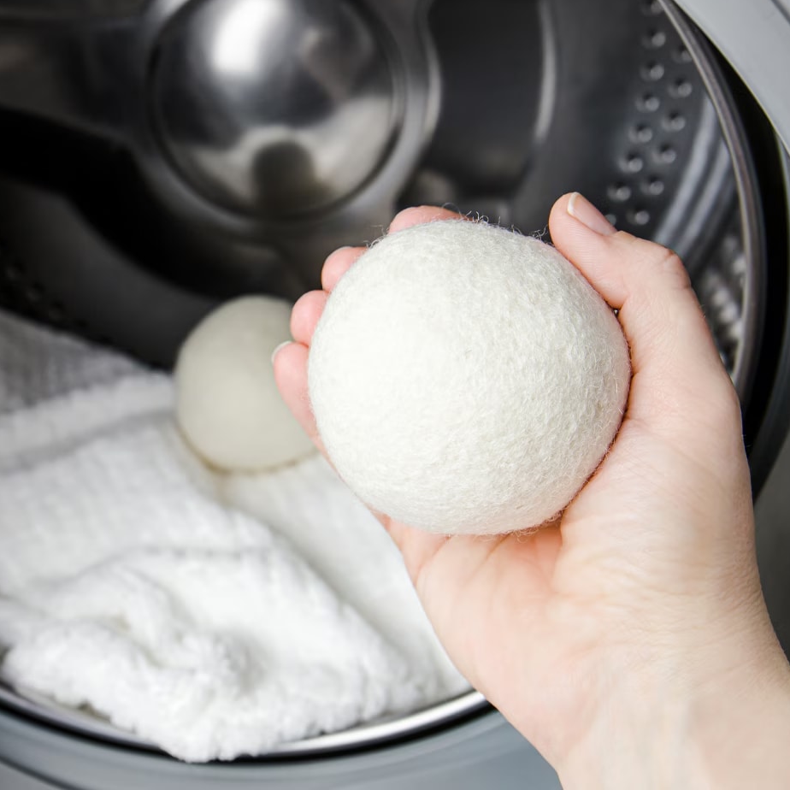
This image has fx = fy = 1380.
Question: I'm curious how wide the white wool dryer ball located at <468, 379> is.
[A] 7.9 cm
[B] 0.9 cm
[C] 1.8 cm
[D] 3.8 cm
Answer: A

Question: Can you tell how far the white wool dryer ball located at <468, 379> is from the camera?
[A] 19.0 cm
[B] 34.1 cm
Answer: B

